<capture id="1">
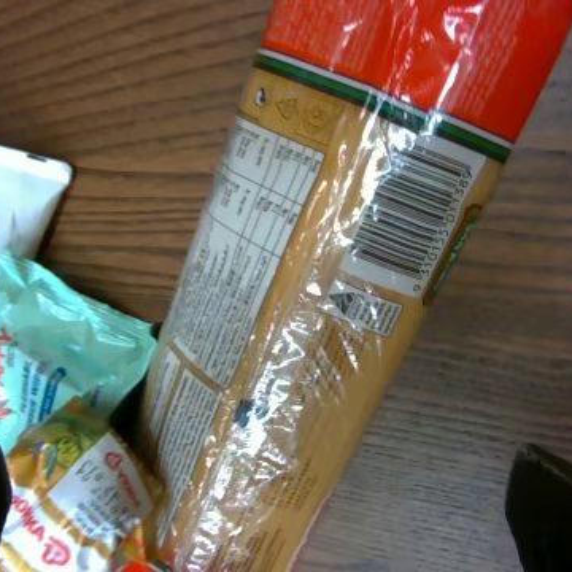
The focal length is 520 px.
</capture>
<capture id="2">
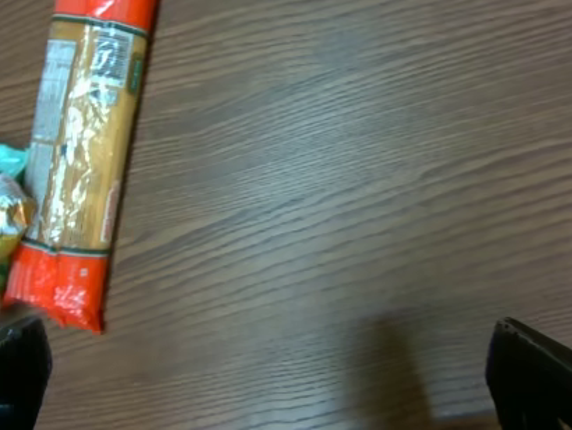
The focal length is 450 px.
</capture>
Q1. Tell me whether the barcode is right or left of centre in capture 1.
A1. right

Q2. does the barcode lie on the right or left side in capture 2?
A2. left

